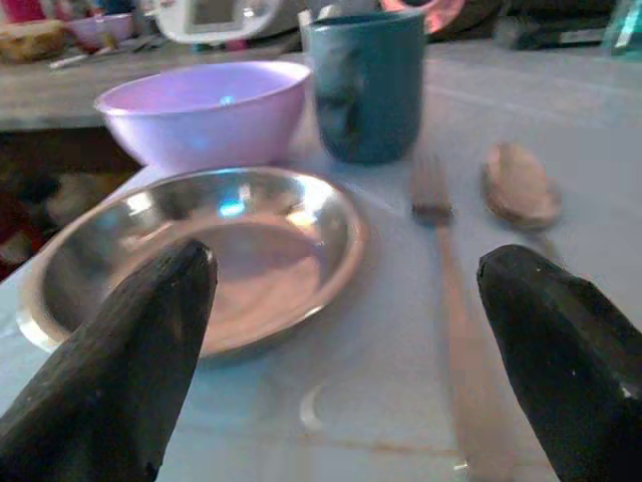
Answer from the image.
Estimate the real-world distance between the fork at <441, 231> and pixel <276, 343>. (Unit: cm)
Answer: 10.7 cm.
Could you figure out which of the fork at <441, 231> and pixel <48, 74> is farther away?
Answer: Pixel <48, 74>.
Compared with pixel <179, 53>, is pixel <234, 374> closer to the camera? Return a boolean.
Answer: True
Order pixel <407, 177> and pixel <258, 22> by distance to the camera: which is closest?
Answer: Pixel <407, 177>.
Quick one: depth of pixel <276, 343> in cm?
Answer: 15.9 cm.
Camera distance of pixel <237, 432> in cm?
Answer: 13.0 cm.
How far from pixel <258, 22> is pixel <48, 74> in cm?
Answer: 42.0 cm.
